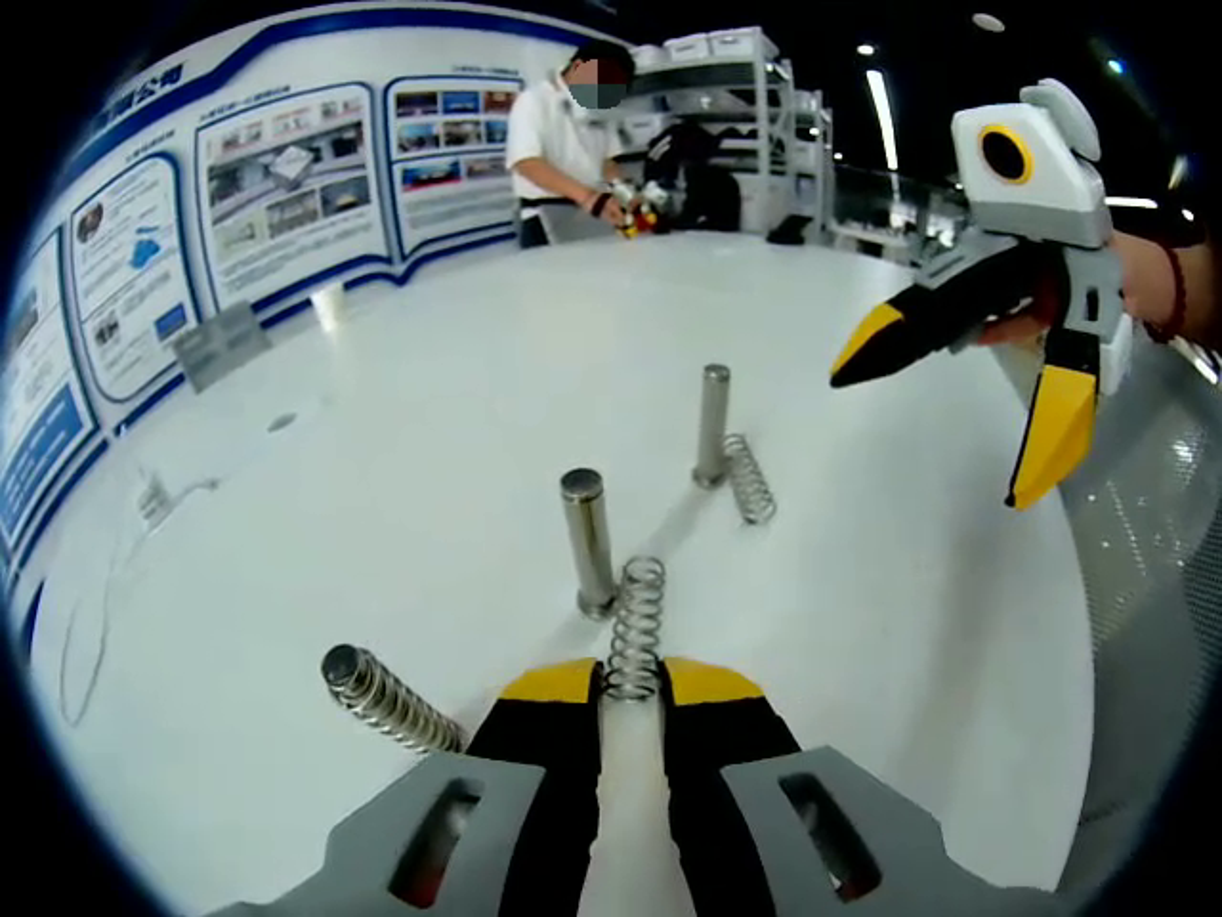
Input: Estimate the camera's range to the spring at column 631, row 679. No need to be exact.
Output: 11 cm from the camera.
